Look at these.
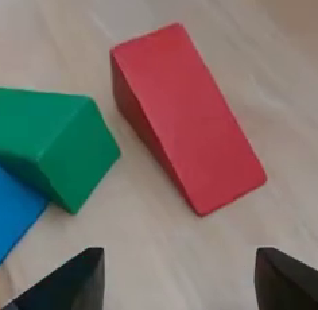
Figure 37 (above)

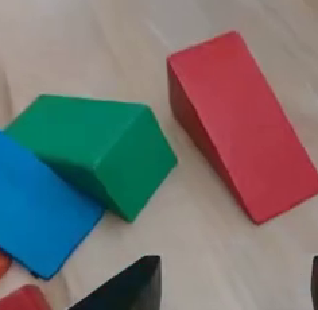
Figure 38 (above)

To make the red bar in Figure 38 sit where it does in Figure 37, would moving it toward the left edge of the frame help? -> yes
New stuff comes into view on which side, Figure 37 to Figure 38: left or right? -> left
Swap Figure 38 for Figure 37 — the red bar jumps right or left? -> left
